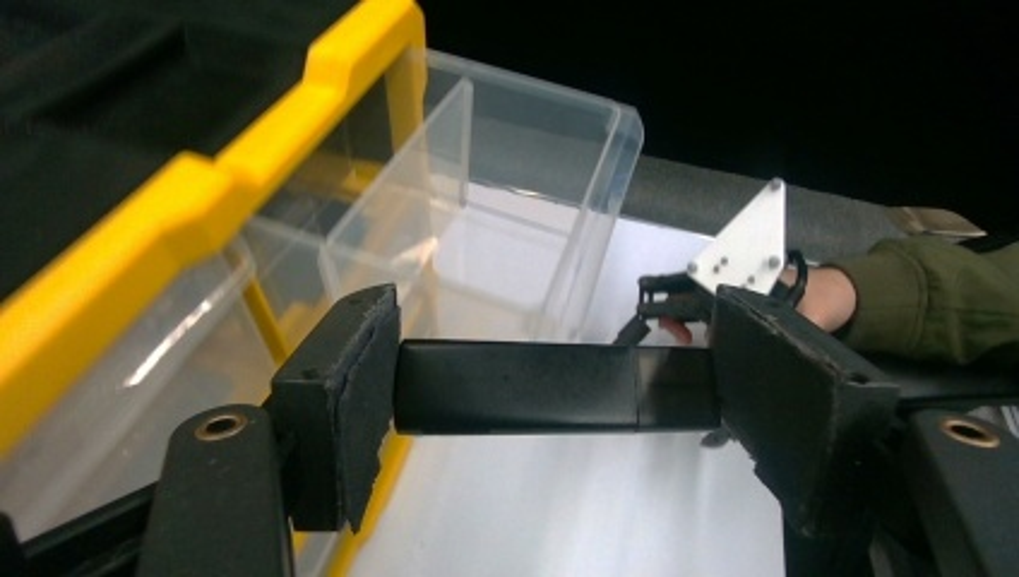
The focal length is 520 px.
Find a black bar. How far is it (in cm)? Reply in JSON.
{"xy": [477, 388], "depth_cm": 8.3}
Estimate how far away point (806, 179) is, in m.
1.452
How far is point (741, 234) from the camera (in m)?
0.334
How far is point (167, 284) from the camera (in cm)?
13.1
